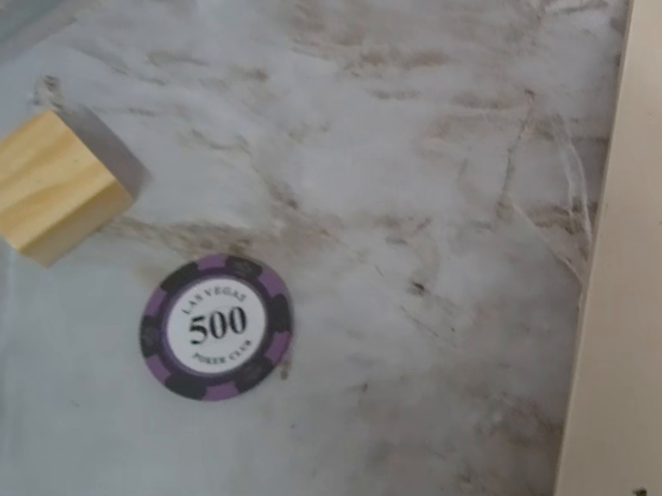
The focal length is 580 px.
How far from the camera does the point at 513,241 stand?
187 mm

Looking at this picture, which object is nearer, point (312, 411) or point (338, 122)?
point (312, 411)

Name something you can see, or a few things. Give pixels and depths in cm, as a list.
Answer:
- purple poker chip (218, 326): 18.4 cm
- wooden block (43, 187): 19.1 cm

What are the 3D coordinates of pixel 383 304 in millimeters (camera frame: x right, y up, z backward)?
(18, -17, -184)

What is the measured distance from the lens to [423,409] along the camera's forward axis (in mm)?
172

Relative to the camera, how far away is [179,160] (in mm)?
206

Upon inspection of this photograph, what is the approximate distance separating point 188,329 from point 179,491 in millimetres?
41

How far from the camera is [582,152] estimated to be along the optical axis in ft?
0.644

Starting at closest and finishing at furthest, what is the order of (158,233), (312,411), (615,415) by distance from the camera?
(615,415) → (312,411) → (158,233)

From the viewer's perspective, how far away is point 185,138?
209 millimetres

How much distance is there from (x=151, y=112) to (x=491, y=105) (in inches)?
4.44

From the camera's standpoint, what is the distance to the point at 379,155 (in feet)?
0.661

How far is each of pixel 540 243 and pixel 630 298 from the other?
3.7 cm

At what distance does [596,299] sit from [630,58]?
8.6cm

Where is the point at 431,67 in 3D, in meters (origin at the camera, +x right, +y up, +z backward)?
(0.038, 0.062, -0.212)

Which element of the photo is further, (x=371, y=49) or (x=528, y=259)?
(x=371, y=49)

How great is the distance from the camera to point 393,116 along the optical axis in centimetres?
20.6

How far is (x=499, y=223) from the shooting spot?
19.0cm
